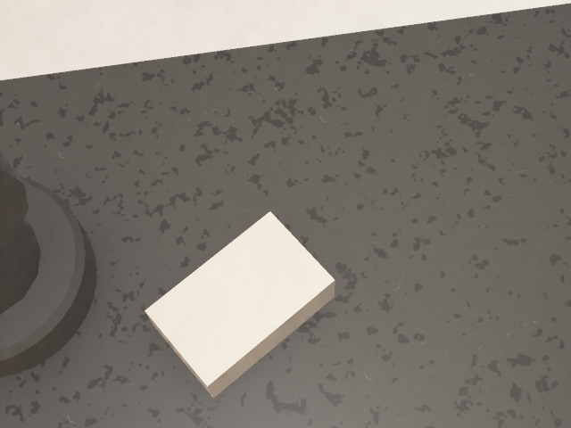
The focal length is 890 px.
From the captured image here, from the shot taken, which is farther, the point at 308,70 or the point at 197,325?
the point at 308,70

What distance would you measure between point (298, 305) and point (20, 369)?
0.15 m

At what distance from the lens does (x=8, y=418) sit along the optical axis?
467mm

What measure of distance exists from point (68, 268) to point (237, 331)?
9.5 cm

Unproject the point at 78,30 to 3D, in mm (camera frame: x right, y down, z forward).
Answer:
(-311, -276, 1332)

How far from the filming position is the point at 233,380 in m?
0.47

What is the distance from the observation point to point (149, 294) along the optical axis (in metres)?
0.49

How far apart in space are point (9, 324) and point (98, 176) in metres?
0.11

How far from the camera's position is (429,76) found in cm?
54.3

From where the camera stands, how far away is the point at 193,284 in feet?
1.52

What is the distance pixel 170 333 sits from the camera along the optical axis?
0.45 metres

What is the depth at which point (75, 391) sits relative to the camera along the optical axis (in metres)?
0.47

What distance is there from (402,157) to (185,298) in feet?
0.51

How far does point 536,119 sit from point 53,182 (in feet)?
0.95

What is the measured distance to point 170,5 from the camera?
4.408ft

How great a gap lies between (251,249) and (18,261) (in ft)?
0.39

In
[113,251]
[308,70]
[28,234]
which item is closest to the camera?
[28,234]

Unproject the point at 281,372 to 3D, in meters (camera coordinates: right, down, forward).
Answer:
(-0.002, 0.084, 0.472)

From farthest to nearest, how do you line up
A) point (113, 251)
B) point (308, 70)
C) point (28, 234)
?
point (308, 70)
point (113, 251)
point (28, 234)

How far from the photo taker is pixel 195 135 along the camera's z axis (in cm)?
53.2

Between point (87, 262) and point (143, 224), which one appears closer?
point (87, 262)

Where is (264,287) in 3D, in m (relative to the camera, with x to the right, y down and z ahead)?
(-0.011, 0.038, 0.462)
